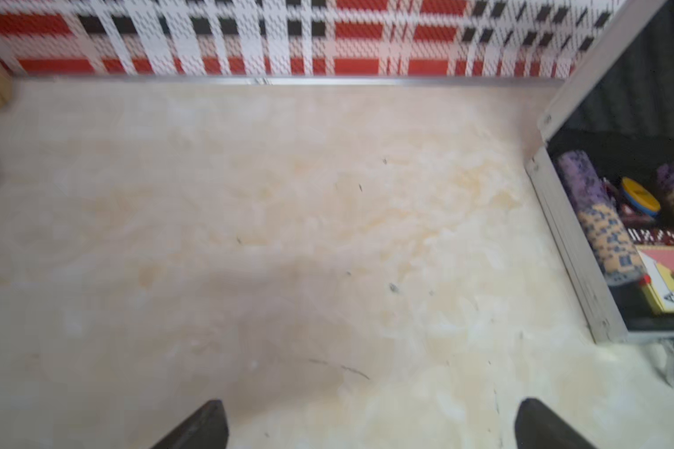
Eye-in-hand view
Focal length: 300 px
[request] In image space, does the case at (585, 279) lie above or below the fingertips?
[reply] above
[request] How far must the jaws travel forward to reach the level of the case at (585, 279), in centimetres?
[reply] 17 centimetres
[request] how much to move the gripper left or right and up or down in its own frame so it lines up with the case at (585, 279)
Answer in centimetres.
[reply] 21 centimetres to the right, then 6 centimetres down
